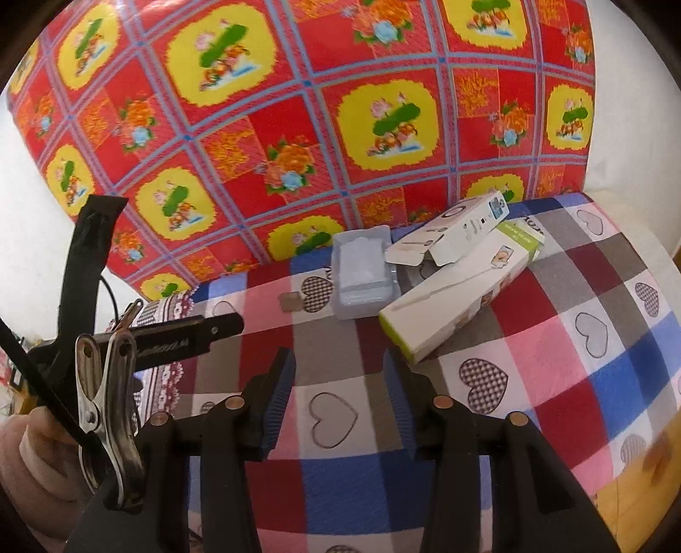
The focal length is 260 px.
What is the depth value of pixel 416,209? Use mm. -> 349 millimetres
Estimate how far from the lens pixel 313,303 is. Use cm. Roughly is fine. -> 32 centimetres
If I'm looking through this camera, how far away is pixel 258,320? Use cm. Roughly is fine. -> 33 centimetres
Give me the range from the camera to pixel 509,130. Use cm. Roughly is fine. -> 25 centimetres
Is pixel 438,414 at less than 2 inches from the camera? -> No
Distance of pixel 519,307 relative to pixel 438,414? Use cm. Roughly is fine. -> 23 centimetres
